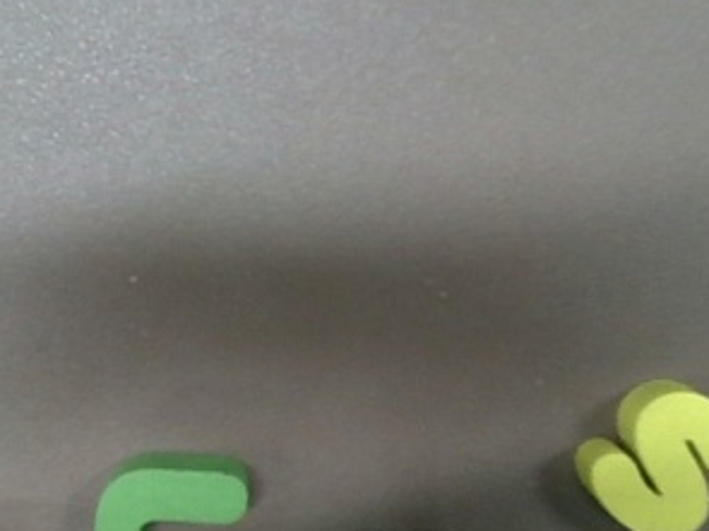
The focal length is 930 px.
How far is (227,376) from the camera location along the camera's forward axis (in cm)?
15.2

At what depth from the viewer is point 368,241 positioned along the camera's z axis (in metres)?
0.152

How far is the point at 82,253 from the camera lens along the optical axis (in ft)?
0.478

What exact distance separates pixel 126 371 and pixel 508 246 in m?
0.065

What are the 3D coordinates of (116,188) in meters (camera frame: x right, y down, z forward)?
(-0.038, -0.012, 0.145)

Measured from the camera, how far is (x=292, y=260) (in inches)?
5.92

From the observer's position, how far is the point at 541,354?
15.8cm

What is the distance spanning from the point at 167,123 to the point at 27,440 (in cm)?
5.7

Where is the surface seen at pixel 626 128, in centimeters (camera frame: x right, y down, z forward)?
(4.3, -2.2, 15.5)

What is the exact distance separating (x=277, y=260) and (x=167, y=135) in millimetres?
27

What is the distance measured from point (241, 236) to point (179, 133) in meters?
0.019

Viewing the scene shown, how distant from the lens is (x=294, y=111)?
0.147 metres

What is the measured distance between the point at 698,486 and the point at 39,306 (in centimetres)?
10.8

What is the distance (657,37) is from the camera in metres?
0.154

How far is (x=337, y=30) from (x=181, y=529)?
0.085 m

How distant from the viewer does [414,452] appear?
0.516ft

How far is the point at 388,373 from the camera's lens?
0.155m

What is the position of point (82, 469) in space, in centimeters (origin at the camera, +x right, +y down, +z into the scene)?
(-4.5, 3.4, 15.0)
